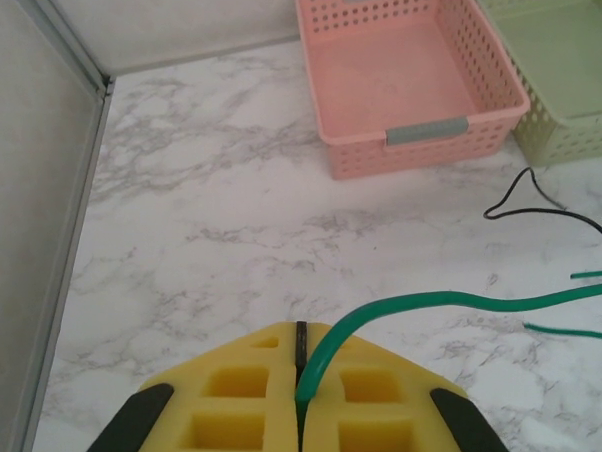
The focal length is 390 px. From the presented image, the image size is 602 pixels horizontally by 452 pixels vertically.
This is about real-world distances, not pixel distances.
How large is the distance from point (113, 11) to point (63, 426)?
1.843 feet

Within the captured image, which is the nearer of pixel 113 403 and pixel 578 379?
pixel 578 379

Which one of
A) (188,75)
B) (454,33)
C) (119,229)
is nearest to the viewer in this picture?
(119,229)

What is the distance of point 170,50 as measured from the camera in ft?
2.118

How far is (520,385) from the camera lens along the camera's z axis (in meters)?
0.336

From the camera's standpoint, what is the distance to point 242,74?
0.589 m

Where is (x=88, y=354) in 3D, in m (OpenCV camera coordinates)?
(-0.225, 0.136, 0.408)

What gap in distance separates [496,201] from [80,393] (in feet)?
1.571

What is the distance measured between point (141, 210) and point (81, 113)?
0.898 ft

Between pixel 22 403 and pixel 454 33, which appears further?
pixel 454 33

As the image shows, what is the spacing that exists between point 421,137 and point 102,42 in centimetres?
54.4

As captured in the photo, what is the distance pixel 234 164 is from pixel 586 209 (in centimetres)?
40.2

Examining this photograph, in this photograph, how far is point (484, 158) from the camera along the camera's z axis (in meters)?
0.453

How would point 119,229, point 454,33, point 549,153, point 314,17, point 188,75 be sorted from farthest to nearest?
point 188,75 > point 314,17 > point 454,33 > point 119,229 > point 549,153

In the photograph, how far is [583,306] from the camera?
0.359m

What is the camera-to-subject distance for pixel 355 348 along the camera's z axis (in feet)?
0.256

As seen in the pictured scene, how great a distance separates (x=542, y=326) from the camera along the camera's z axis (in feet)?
1.169

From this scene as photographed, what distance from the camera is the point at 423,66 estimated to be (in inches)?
21.04

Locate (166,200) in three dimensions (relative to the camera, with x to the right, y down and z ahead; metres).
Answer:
(-0.171, -0.032, 0.493)

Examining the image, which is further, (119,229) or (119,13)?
(119,13)

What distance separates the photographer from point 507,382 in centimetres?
33.8

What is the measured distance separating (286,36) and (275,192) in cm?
30.2

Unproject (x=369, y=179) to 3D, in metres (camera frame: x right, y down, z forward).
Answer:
(0.081, -0.055, 0.462)
